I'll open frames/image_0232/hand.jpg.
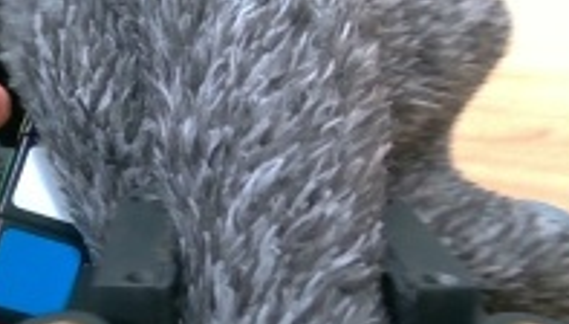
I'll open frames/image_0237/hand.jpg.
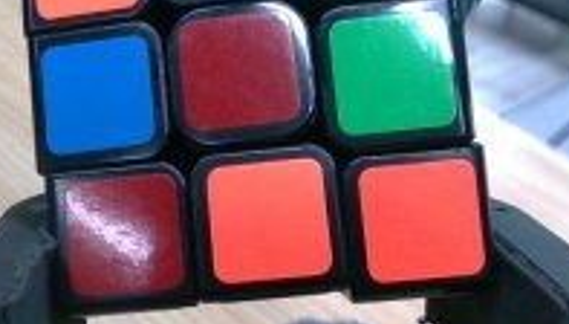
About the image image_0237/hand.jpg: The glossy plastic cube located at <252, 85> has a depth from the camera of 8.2cm.
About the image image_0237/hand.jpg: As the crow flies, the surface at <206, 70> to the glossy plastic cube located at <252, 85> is 0.6cm.
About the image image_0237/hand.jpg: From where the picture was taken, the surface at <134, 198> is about 8.0cm away.
